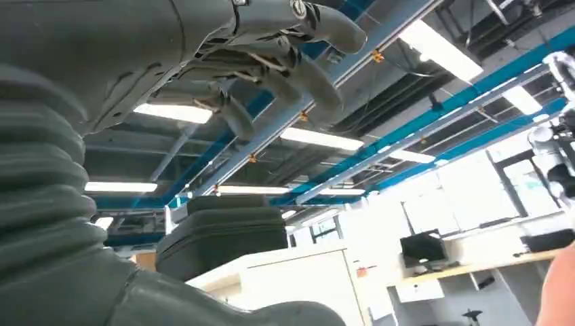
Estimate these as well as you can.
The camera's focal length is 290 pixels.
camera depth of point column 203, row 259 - 0.510 m
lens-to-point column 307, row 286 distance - 0.439 m
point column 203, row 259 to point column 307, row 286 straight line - 0.193 m
